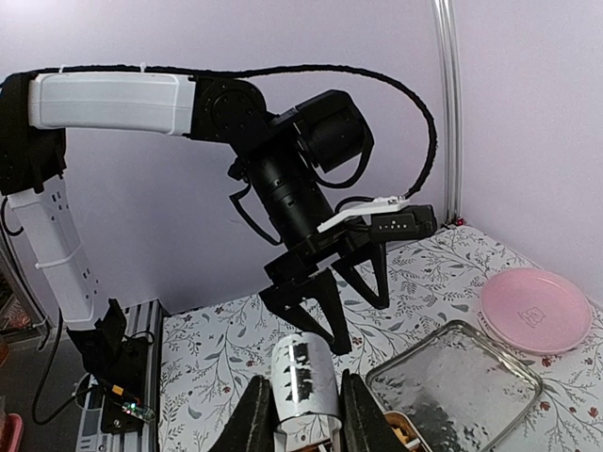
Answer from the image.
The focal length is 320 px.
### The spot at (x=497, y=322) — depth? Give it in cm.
42 centimetres

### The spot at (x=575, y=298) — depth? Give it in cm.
39 centimetres

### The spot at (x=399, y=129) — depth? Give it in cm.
64 centimetres

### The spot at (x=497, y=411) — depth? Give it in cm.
30 centimetres

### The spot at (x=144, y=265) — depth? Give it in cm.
59 centimetres

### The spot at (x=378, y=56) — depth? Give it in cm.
57 centimetres

